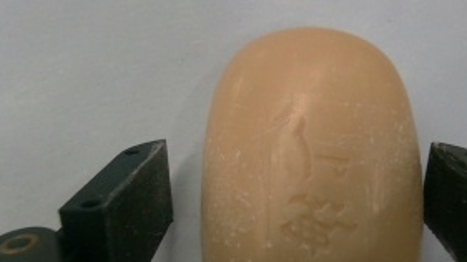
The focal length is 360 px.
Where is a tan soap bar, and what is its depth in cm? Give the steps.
Position in the image: (313, 198)
Edges: (201, 199), (421, 199)
Span in the image = 421 − 201 = 220 px
True span ≈ 5.1 cm
Depth = focal length × true span / span in the image = 360 × 5.1 / 220 = 8.3 cm
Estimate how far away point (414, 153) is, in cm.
8.5
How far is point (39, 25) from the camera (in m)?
0.119
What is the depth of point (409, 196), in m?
0.082
